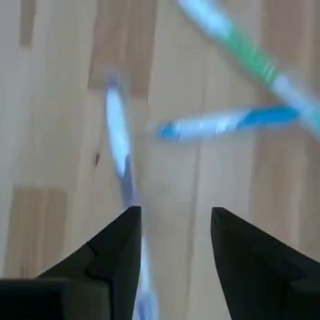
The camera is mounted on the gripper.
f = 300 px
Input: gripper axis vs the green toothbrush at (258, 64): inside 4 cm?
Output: No
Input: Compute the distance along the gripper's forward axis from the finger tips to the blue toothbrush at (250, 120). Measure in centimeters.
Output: 13.7 cm
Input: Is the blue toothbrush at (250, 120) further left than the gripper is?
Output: No
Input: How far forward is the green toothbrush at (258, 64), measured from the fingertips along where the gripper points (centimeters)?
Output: 16.2 cm
